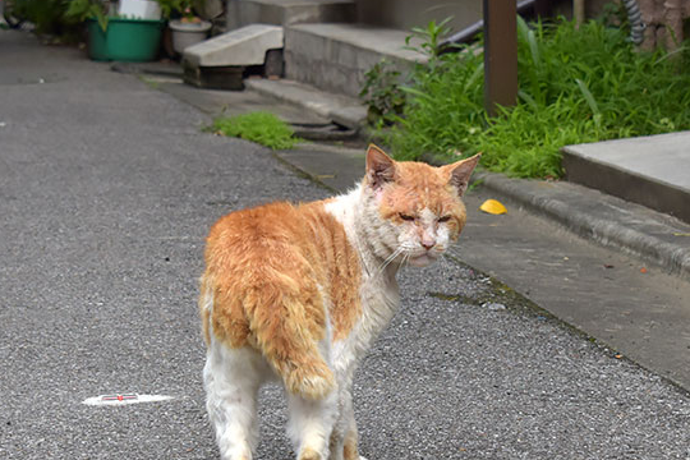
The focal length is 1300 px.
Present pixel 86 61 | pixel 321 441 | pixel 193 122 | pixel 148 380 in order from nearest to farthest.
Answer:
pixel 321 441, pixel 148 380, pixel 193 122, pixel 86 61

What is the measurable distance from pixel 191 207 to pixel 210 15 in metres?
8.43

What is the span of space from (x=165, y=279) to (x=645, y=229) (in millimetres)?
2180

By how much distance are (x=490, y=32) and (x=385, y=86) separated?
6.44ft

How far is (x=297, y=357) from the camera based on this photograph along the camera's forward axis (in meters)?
2.92

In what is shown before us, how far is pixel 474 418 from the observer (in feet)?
13.2

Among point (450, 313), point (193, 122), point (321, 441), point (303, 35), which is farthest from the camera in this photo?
point (303, 35)

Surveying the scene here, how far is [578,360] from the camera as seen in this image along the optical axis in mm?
4548

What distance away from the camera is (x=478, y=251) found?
6094mm

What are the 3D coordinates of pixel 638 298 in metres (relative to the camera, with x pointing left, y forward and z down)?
(-1.19, 5.28, 0.28)

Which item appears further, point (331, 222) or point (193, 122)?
point (193, 122)

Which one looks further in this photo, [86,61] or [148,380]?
[86,61]

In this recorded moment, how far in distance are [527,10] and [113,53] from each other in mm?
6409

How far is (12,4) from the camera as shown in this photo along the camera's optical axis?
1781cm

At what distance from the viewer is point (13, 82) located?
508 inches

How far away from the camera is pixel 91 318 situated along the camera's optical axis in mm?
5102

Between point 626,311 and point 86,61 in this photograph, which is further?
point 86,61

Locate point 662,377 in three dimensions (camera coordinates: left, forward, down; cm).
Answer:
(-106, 436, 49)

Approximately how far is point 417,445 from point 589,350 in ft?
3.60

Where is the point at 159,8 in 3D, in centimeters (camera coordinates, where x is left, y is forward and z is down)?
(208, 1464, -247)

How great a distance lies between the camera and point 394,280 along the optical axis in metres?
3.49

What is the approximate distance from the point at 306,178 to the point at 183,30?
7.07 metres

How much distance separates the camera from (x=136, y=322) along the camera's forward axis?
5044 mm
